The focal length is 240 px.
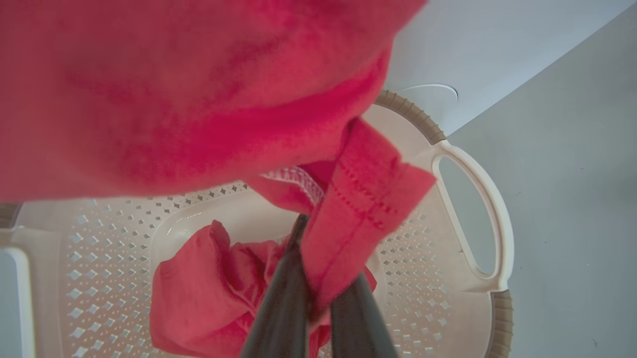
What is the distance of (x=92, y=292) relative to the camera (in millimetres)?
229

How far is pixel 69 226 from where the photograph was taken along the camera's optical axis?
208 mm

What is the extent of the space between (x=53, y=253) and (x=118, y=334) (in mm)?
107

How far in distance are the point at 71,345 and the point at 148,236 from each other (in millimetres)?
115

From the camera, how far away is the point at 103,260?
0.797 feet

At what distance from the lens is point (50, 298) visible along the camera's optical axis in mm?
186

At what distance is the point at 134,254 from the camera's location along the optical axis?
268 millimetres

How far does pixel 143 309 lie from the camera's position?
26.0cm

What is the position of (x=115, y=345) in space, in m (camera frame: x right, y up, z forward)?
(-0.204, -0.154, 0.237)

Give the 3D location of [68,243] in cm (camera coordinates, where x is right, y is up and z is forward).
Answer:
(-22.3, -4.5, 20.9)

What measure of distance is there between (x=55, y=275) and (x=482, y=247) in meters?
0.49

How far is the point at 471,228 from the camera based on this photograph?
0.36m

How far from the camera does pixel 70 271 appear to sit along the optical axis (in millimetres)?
210

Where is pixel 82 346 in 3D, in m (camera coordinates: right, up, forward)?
(-0.211, -0.138, 0.207)

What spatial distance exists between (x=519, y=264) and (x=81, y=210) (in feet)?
1.76

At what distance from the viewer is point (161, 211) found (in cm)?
27.5

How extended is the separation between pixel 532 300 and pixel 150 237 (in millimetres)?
516
